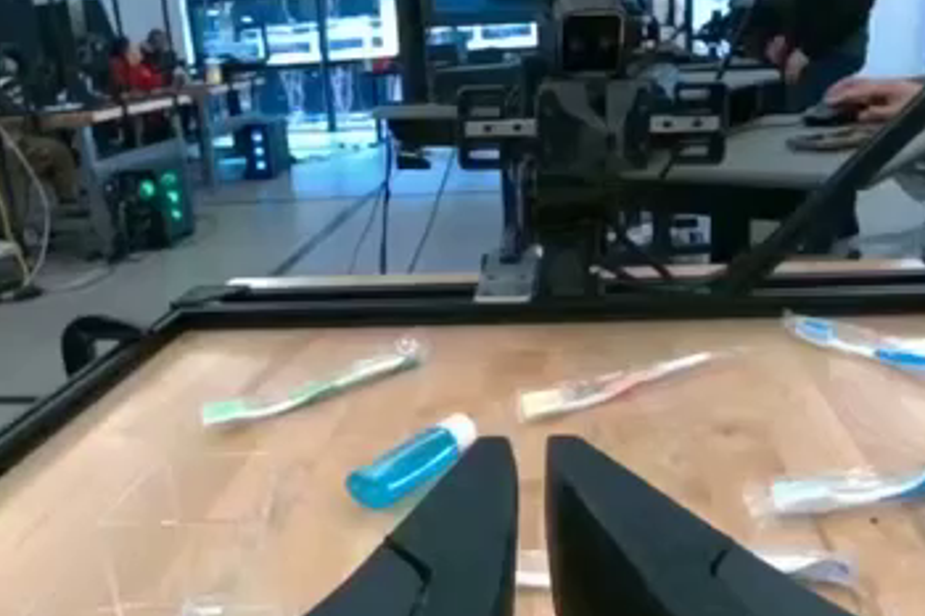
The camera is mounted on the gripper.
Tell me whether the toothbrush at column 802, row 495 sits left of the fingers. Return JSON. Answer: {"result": false}
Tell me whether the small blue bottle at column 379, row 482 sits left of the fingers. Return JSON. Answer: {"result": true}
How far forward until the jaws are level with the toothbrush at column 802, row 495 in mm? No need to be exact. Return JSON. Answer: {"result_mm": 294}
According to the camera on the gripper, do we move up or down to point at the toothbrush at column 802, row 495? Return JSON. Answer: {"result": "down"}
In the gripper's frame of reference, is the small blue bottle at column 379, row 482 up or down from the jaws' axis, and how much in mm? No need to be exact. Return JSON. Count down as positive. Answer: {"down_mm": 194}
